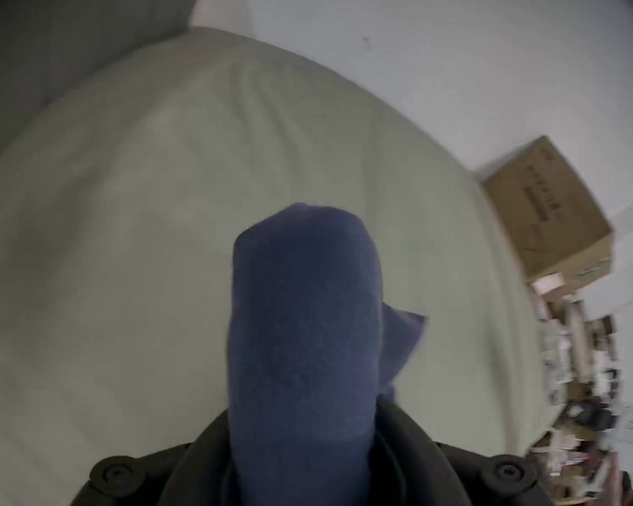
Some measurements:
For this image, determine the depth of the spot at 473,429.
Approx. 24.4 cm

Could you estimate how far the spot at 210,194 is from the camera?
Approx. 22.7 cm

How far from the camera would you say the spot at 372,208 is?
Approx. 35.3 cm

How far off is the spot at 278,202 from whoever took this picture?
Approx. 26.6 cm

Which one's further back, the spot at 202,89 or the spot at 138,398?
The spot at 202,89

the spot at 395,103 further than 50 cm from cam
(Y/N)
Y

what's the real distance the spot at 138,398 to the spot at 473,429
Approx. 41.6 cm

